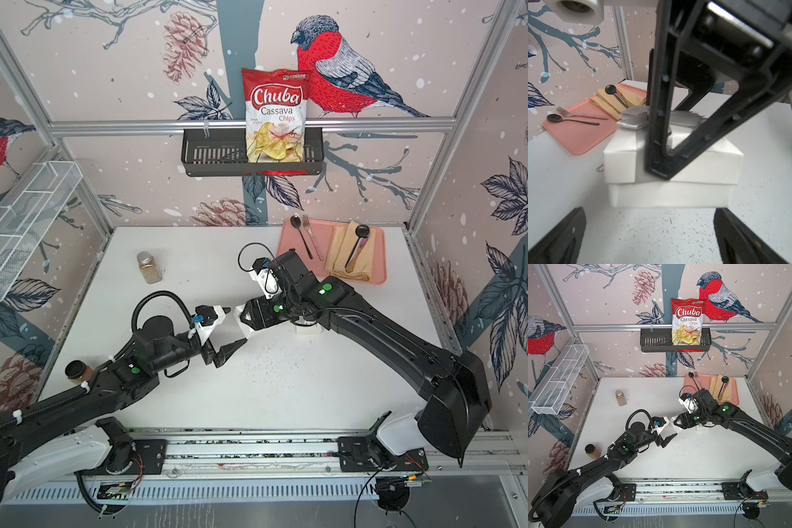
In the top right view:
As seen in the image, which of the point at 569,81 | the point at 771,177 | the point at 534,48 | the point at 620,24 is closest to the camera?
the point at 771,177

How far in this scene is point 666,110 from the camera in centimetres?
6.8

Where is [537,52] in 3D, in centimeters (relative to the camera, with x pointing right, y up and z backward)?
(-40.6, 24.6, -45.6)

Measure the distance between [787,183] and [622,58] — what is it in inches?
31.91

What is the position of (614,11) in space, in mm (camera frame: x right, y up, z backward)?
(-211, 523, -664)

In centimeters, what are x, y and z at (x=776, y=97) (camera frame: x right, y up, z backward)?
(4.8, 1.3, -6.5)

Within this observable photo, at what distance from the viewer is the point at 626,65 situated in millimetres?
811

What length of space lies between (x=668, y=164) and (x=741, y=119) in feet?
0.129

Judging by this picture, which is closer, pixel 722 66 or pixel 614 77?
pixel 722 66

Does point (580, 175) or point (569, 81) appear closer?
point (580, 175)

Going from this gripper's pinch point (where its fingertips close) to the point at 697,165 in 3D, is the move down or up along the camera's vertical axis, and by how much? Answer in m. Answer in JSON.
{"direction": "up", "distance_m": 0.032}

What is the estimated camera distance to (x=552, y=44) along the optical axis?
491 mm

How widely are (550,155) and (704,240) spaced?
42.4cm

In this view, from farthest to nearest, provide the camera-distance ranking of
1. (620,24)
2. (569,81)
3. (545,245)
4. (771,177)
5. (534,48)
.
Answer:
(620,24), (569,81), (534,48), (771,177), (545,245)

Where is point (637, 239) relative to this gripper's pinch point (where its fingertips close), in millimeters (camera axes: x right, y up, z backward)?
(-32, -120, -154)

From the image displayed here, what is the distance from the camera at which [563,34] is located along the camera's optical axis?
51.4cm

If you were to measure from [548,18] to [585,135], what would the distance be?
38.9 centimetres

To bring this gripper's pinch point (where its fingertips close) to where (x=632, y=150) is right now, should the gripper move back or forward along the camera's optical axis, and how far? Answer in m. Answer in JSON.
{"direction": "back", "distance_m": 0.022}

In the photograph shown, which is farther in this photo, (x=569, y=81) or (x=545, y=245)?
(x=569, y=81)

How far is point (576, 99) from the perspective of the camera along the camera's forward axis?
0.611m

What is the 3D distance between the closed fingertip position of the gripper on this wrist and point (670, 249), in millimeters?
192

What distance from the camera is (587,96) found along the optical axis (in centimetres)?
66.0

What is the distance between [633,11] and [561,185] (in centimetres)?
70.6

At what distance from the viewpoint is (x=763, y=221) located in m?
0.267

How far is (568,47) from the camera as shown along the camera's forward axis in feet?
1.764

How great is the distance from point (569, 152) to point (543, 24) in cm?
40.7

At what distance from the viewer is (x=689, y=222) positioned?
26.8 cm
